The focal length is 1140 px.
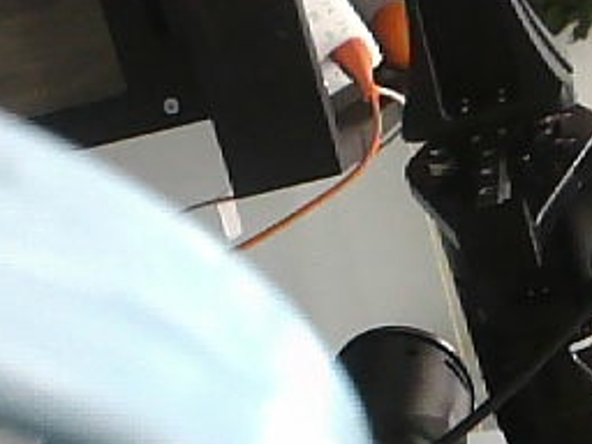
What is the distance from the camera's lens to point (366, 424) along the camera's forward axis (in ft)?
1.797

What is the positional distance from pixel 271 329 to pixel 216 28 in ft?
3.175

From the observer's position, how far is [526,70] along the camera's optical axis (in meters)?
0.387

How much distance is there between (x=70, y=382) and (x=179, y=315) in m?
0.011

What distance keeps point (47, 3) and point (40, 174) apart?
1.060m

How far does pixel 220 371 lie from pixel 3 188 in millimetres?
18

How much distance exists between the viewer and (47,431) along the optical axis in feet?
0.218

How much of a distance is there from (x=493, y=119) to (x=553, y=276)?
0.058 metres

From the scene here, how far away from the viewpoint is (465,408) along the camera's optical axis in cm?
59.6

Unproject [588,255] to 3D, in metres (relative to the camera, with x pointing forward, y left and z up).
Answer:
(0.384, -0.100, -0.012)

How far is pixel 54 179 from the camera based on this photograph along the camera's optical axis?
0.075 metres

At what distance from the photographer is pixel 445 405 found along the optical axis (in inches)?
22.46

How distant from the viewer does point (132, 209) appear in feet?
0.260

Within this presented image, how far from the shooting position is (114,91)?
1.095 meters

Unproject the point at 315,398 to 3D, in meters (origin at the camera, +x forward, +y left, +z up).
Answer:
(0.087, -0.001, -0.014)

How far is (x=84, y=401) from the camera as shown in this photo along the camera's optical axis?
6.8 centimetres

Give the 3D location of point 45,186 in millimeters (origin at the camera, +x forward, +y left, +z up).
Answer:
(74, 16, 2)

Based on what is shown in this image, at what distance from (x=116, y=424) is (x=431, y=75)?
0.338m
